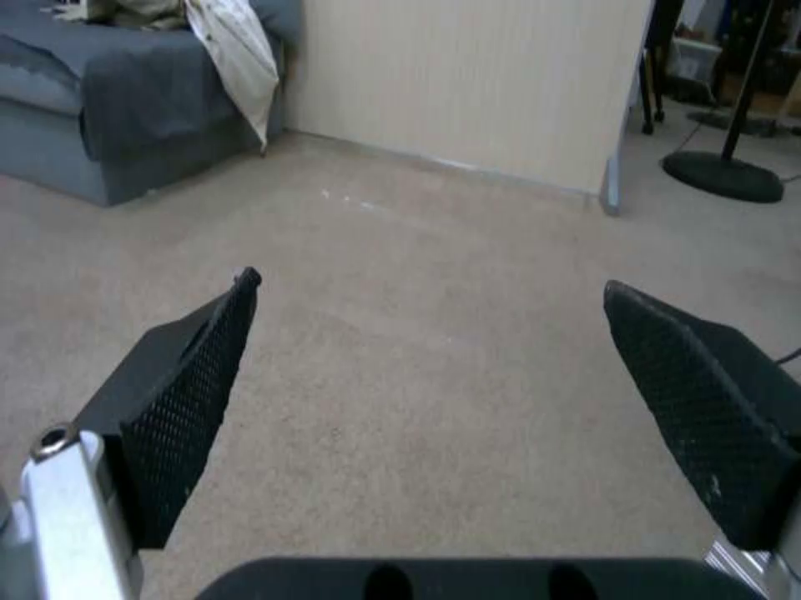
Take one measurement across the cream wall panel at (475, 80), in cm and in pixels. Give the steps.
Physical span ≈ 108.5 cm
Endpoints: (296, 51), (628, 105)
Apparent span = sqrt((628 - 296)^2 + (105 - 51)^2) = 336 px
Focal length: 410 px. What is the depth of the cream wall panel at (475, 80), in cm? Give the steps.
Distance = focal length * physical span / apparent span = 410 * 108.5 / 336 = 132.4 cm
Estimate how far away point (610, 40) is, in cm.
112.0
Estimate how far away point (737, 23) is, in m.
2.933
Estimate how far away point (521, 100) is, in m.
1.245
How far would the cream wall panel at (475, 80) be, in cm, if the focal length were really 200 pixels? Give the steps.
Distance = focal length * physical span / apparent span = 200 * 108.5 / 336 = 64.6 cm
